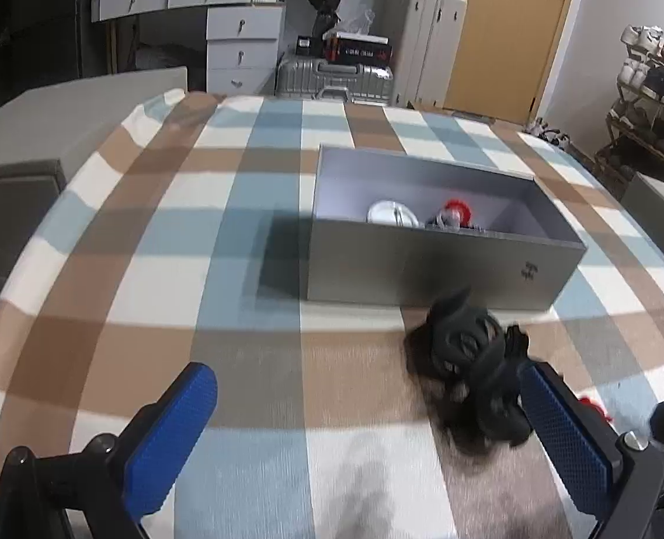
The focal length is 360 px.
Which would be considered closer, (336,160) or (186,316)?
(186,316)

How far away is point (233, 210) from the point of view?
0.958 feet

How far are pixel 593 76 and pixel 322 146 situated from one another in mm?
2330

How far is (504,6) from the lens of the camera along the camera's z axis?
159.1 cm

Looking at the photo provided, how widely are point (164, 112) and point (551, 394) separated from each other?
0.514 metres

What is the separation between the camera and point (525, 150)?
0.506m

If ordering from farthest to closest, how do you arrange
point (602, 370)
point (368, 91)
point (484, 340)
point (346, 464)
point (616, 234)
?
point (368, 91)
point (616, 234)
point (602, 370)
point (484, 340)
point (346, 464)

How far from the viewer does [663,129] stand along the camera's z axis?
96.7 centimetres

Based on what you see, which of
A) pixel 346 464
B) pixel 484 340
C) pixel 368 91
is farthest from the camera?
pixel 368 91

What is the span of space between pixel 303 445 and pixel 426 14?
1697 millimetres

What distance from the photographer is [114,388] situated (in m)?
0.165

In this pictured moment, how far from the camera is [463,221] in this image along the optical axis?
0.279 meters

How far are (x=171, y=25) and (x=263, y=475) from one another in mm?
2187

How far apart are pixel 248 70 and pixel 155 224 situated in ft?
4.944

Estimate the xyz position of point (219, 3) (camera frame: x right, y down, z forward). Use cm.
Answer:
(-52.5, -114.5, 119.2)

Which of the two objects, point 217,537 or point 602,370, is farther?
point 602,370

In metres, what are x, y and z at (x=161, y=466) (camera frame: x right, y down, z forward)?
(-0.043, 0.047, 0.071)

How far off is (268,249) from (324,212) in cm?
5.9

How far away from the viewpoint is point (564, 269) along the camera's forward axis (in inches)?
8.18

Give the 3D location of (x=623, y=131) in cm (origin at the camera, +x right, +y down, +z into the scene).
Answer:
(134.1, -65.4, 117.5)

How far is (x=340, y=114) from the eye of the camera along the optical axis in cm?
49.9

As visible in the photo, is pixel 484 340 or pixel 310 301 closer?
pixel 484 340

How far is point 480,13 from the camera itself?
1.643 metres
